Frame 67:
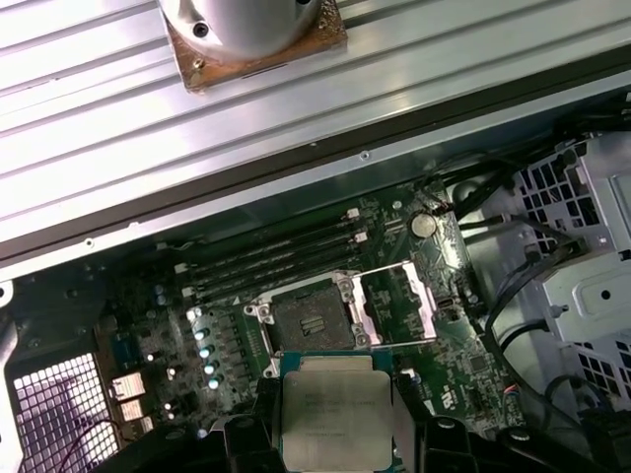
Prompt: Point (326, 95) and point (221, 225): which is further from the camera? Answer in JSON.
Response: {"result": "point (326, 95)"}

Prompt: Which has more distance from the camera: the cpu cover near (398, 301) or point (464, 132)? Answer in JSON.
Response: {"result": "cpu cover near (398, 301)"}

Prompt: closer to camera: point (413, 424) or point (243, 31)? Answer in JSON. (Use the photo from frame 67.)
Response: {"result": "point (413, 424)"}

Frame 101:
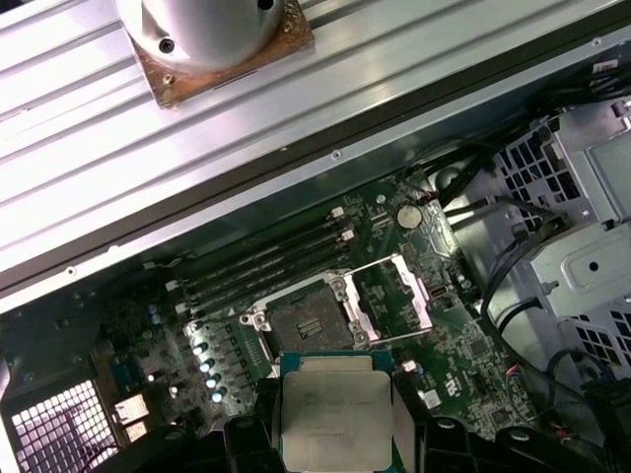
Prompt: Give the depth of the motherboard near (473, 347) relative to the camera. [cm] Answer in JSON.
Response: {"result_cm": 32.4}

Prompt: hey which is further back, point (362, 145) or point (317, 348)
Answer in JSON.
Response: {"result": "point (317, 348)"}

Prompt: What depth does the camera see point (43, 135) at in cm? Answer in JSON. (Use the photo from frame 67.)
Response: {"result_cm": 35.8}

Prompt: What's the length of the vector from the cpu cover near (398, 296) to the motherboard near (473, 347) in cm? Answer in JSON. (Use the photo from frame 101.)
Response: {"result_cm": 7.5}

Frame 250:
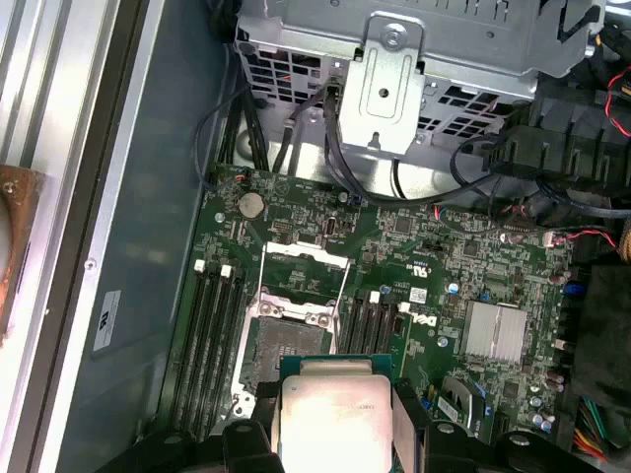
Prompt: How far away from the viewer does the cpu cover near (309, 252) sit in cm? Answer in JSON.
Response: {"result_cm": 31.4}

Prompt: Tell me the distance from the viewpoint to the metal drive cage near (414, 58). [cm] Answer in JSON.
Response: {"result_cm": 24.1}

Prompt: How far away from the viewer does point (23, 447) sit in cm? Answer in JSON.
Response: {"result_cm": 15.6}

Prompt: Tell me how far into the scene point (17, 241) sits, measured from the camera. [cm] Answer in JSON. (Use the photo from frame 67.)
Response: {"result_cm": 18.5}

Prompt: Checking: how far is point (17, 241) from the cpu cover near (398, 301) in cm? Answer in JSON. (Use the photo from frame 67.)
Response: {"result_cm": 26.1}

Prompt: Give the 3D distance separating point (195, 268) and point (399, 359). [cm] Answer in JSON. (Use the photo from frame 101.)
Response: {"result_cm": 18.3}

